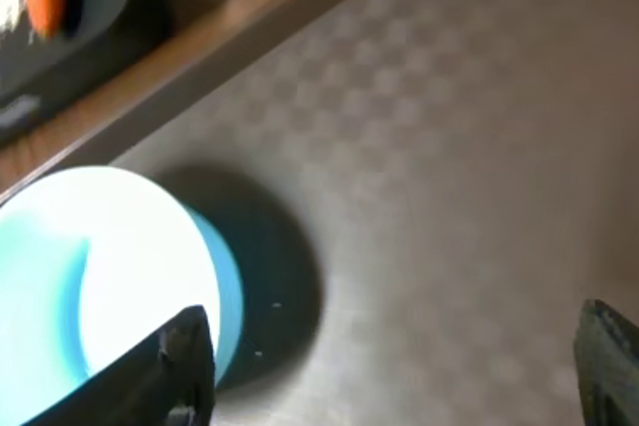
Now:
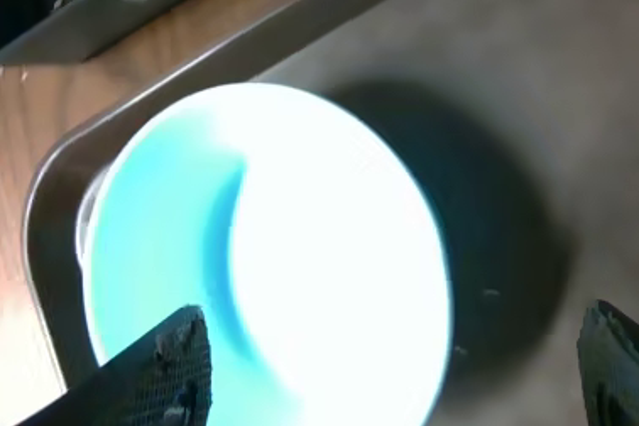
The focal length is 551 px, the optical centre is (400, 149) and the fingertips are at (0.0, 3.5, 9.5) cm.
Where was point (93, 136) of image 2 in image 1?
out of view
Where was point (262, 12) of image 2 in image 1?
[100, 123]
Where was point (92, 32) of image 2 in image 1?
out of view
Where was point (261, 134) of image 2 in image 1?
[101, 213]
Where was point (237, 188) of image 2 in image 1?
[84, 265]
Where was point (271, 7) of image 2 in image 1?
[106, 119]
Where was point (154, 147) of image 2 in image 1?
[12, 227]
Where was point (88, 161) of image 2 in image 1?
out of view
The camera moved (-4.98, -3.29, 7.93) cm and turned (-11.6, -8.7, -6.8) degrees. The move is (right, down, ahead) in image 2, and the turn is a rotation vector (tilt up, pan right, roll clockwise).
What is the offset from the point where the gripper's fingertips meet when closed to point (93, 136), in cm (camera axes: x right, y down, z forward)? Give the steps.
In image 1: out of view, so can't triangulate
Depth by eye ≈ 22.0 cm
Right of the camera = (x - centre x) × depth / focal length = (93 - 400) × 22.0 / 551 = -12.3 cm
Down from the camera = (y - centre y) × depth / focal length = (136 - 149) × 22.0 / 551 = -0.5 cm
From the fingertips = (right, down, depth) - fingertips = (-12.3, -0.5, 22.0) - (0.0, 3.5, 9.5) = (-12.3, -4.0, 12.5) cm
Would closing now pinch that exact spot? no
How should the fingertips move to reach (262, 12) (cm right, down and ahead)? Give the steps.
In image 1: (100, 123)
Lens distortion: small
Without the rotation = (100, 123) rotated by (11.6, 8.7, 6.8) degrees = (204, -16)
Shift in x = 204 - 262 = -58 px
Pixels from centre = 204 - 400 = -196 px
Depth = (focal length × move right - pixels from centre × move ahead) / shift = (551 × (-4.98) - (-196) × 7.93) / (-58) = (-2743.98 - (-1554.28)) / (-58) = -1189.7 / (-58) = 20.5 cm
Right of the camera = (x - centre x) × depth / focal length = (262 - 400) × 20.5 / 551 = -5.1 cm
Down from the camera = (y - centre y) × depth / focal length = (12 - 149) × 20.5 / 551 = -5.1 cm
From the fingertips = (right, down, depth) - fingertips = (-5.1, -5.1, 20.5) - (0.0, 3.5, 9.5) = (-5.1, -8.6, 11.0) cm
Would closing now pinch that exact spot? no
